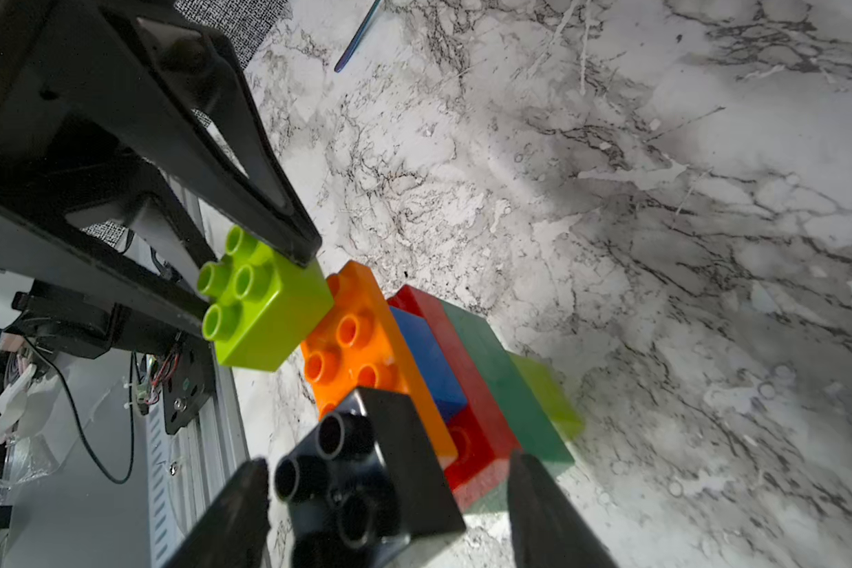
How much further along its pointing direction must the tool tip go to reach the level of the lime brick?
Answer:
Looks like 40 millimeters.
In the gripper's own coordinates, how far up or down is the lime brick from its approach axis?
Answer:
Target offset 12 millimeters up.
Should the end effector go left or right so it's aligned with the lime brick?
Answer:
From what I can see, left.
